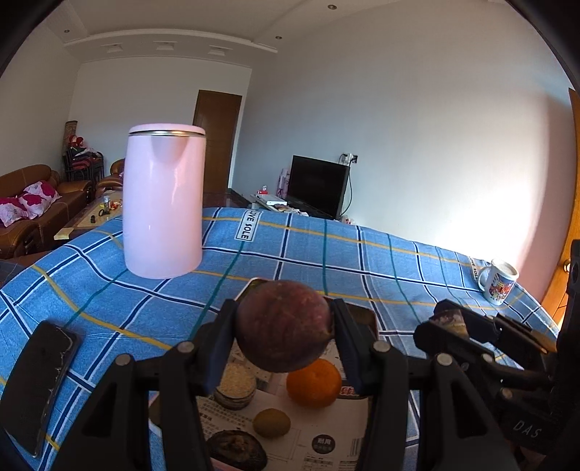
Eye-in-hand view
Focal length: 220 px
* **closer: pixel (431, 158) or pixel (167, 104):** pixel (431, 158)
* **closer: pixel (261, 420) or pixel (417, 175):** pixel (261, 420)
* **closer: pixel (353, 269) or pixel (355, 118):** pixel (353, 269)
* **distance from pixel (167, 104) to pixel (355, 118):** 334.5cm
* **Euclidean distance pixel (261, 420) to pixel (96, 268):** 30.6cm
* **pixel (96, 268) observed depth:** 24.4cm
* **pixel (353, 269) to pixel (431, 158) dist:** 123.5cm
